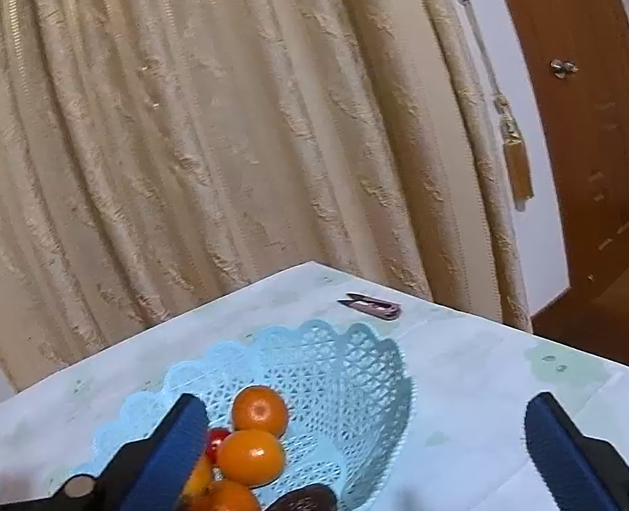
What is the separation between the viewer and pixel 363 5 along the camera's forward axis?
81.7 centimetres

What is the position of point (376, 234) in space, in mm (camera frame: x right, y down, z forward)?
(135, -45, 911)

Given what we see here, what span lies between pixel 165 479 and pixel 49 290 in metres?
0.73

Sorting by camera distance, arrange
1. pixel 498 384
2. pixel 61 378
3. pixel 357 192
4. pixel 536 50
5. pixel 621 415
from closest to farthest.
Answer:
1. pixel 621 415
2. pixel 498 384
3. pixel 61 378
4. pixel 357 192
5. pixel 536 50

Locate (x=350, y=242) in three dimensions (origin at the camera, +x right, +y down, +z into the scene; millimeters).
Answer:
(76, -27, 881)

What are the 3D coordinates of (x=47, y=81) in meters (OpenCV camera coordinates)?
(-0.539, -0.350, 0.664)

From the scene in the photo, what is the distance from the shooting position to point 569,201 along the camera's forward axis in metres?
1.31

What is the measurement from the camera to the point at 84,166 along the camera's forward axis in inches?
24.51

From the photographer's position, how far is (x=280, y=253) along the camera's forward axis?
2.923 feet

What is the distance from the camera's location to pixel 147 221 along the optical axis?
30.97 inches

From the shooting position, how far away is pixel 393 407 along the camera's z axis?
20.9 cm

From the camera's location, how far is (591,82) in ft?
4.33

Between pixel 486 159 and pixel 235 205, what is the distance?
1.871 ft

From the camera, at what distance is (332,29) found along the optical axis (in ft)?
2.55

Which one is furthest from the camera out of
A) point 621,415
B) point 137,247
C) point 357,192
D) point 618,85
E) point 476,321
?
point 618,85

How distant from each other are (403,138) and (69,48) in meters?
0.71

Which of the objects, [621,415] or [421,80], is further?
[421,80]

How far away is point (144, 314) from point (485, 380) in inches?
26.75

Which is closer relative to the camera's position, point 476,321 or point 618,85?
point 476,321

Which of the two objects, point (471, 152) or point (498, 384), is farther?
point (471, 152)

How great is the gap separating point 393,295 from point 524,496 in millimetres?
282

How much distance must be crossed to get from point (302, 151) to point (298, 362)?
583mm

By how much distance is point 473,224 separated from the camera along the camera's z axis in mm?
923
